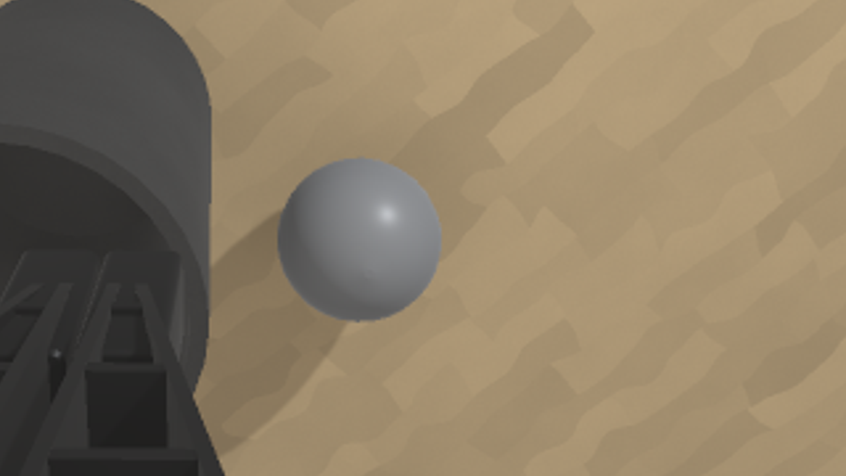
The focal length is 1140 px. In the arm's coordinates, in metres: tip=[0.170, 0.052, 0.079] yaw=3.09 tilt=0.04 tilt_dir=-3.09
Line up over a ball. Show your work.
Ball: at (358, 239)
Spot straight below the gripper: (154, 53)
Gap right in the picture ≈ 0.047 m
Gap up in the picture ≈ -0.035 m
Picture right, in the arm's axes = (cos(yaw), sin(yaw)) = (cos(3.09), sin(3.09)) = (-0.999, 0.052)
Picture up, in the arm's axes = (-sin(yaw), cos(yaw)) = (-0.052, -0.999)
Move = gap right × picture right + gap up × picture up = 0.047 × (-0.999, 0.052) + (-0.035) × (-0.052, -0.999) = (-0.045, 0.037) m
Goal = tip + move = (0.170, 0.052) + (-0.045, 0.037) = (0.125, 0.089) m
Length of the move = √((-0.045)² + 0.037²) = 0.058 m
Lined up before moving (within 0.02 m)? 0.058 ≥ 0.02, so no
